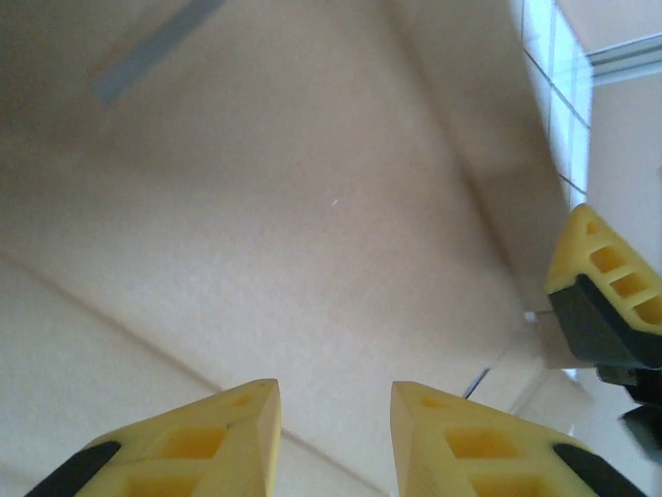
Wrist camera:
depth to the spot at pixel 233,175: 180 mm
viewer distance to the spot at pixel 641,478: 587 mm
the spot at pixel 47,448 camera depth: 132 mm
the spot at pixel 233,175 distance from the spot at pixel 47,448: 119 mm
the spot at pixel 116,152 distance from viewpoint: 145 mm
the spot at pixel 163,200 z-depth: 158 mm
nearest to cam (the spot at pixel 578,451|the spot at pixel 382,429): The spot at pixel 578,451
